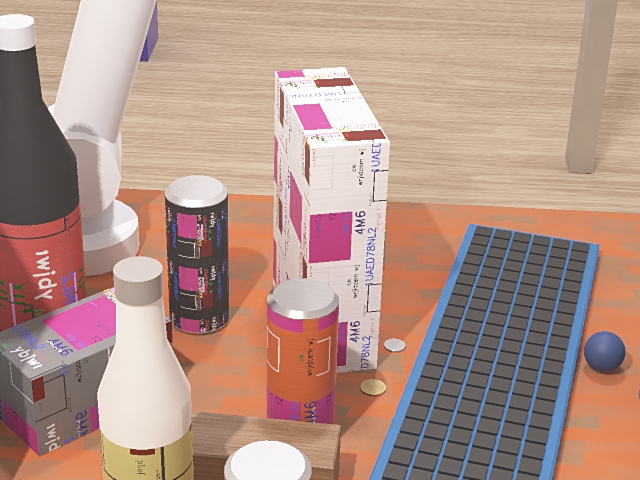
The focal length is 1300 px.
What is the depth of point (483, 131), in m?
3.55
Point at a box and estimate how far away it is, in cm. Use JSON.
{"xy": [331, 200], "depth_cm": 101.2}
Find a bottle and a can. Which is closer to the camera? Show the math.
Bottle: at (144, 385), depth ~ 81.2 cm
Can: at (302, 351), depth ~ 94.8 cm
Compare the depths: 81.2 < 94.8
Closer to the camera: bottle
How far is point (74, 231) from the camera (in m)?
1.03
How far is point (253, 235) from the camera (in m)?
1.30
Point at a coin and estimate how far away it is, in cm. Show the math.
Pixel: (373, 387)
Opposite edges: (360, 387), (385, 387)
Span in the image = 385 - 360 = 25 px
Actual span ~ 2.1 cm
Distance from the camera = focal length * actual span / span in the image = 1300 * 2.1 / 25 = 109.2 cm
